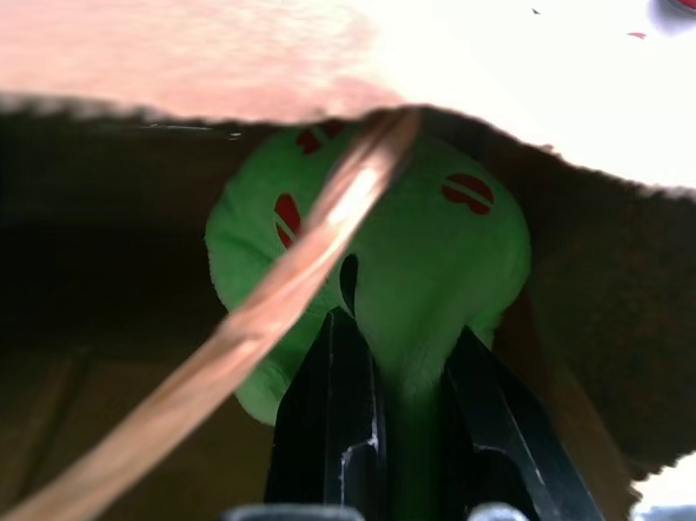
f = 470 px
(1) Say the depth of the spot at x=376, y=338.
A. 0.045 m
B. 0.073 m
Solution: B.
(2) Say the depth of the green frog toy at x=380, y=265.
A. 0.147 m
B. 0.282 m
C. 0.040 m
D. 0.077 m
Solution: D.
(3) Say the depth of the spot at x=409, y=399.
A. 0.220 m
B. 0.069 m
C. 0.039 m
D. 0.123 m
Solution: B.
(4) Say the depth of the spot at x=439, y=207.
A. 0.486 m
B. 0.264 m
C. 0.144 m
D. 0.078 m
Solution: D.
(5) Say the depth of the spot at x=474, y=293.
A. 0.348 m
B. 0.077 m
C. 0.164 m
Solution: B.
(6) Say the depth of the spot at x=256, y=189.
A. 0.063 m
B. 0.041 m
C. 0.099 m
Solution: C.
